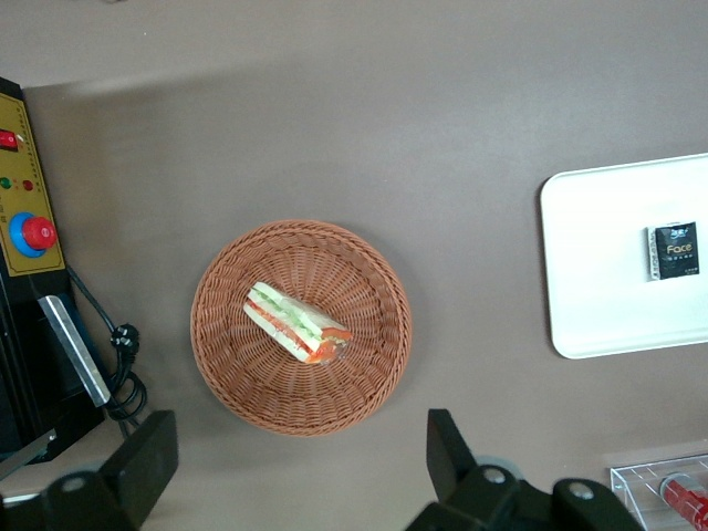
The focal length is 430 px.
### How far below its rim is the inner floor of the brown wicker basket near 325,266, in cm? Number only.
5.3

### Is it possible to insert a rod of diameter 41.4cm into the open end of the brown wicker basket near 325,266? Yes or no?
no

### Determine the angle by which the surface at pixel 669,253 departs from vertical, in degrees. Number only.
82

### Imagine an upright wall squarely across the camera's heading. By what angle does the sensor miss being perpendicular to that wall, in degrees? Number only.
6

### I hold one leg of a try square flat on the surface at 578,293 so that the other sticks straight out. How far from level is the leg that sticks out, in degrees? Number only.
89

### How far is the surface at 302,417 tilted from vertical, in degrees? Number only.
41

